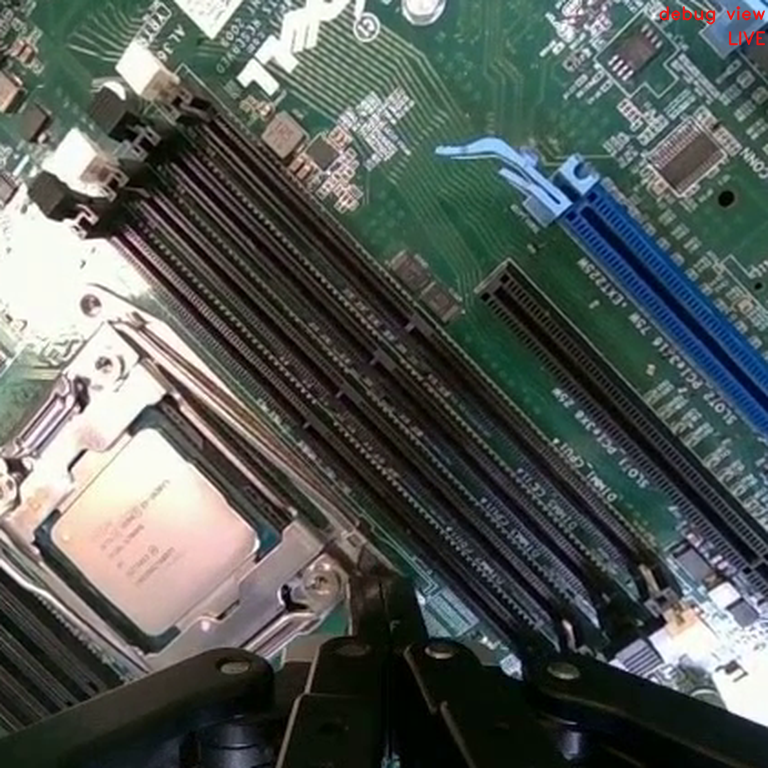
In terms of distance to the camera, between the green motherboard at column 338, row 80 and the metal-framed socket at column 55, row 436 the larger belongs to the metal-framed socket.
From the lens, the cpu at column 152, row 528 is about 6.6 inches away.
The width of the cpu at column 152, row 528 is 1.5 inches.
